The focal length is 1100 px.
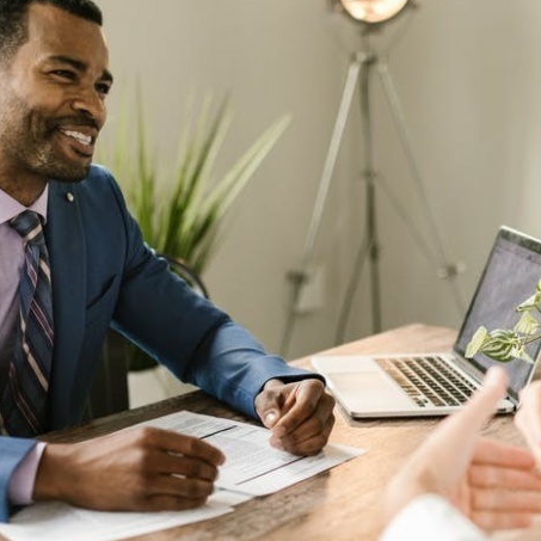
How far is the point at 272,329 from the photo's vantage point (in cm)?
384

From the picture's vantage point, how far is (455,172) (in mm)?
3809

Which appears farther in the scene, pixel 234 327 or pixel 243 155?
pixel 243 155

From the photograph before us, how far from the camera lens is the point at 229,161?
3.57m

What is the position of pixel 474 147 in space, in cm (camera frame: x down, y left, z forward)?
(-42, -70, 375)

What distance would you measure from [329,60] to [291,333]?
983 millimetres

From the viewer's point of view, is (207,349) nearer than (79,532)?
No

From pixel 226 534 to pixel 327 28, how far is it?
9.70ft

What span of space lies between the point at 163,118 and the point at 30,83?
157 cm

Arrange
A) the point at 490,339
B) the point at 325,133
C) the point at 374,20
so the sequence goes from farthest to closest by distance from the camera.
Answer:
the point at 325,133 → the point at 374,20 → the point at 490,339

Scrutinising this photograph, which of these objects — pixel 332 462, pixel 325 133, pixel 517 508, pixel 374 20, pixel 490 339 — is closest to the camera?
pixel 517 508

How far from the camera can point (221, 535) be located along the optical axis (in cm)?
117

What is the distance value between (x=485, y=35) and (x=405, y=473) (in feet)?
9.68

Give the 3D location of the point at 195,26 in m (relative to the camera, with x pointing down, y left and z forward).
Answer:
(-0.74, 0.23, 3.37)

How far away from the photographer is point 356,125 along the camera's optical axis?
157 inches

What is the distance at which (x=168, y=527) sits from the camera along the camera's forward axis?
119cm

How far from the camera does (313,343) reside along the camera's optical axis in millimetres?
4070

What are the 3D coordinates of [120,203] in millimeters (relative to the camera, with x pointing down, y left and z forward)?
(-116, 262, 1930)

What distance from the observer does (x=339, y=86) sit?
4001 mm

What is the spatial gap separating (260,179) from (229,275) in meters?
0.35

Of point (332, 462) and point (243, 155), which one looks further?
point (243, 155)

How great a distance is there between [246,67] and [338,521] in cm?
256

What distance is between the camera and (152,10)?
3.23 meters
